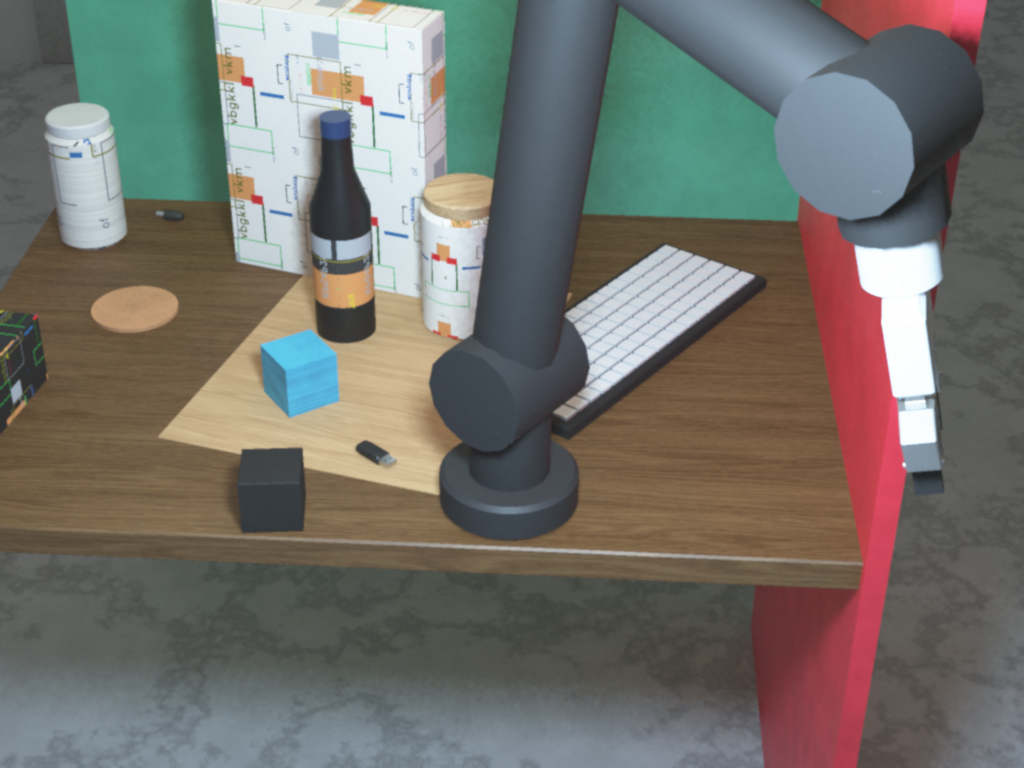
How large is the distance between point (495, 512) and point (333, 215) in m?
0.371

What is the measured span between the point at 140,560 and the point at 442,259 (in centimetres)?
93.5

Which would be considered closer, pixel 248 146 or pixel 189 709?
pixel 248 146

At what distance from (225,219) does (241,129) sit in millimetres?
198

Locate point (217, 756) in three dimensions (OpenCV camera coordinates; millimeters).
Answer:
(-359, 454, 2013)

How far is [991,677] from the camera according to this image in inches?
84.30

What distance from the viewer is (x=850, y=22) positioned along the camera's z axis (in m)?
1.544

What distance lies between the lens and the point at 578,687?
2.119m

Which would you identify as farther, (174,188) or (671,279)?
(174,188)

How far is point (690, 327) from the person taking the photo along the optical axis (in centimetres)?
165.0

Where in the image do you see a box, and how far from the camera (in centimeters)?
(309,78), 163.2 centimeters

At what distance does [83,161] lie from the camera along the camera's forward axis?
1.743 meters

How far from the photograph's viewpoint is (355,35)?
158.9 cm

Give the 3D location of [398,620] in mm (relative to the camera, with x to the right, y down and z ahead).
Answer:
(-153, 319, 2225)

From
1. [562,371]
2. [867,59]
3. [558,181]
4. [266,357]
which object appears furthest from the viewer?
[266,357]

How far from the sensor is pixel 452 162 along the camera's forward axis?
6.627 feet

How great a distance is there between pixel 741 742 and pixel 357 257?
0.838m

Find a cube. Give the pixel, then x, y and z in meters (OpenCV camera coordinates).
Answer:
(272, 490), at (-0.198, 0.088, 1.365)

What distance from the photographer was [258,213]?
5.711ft
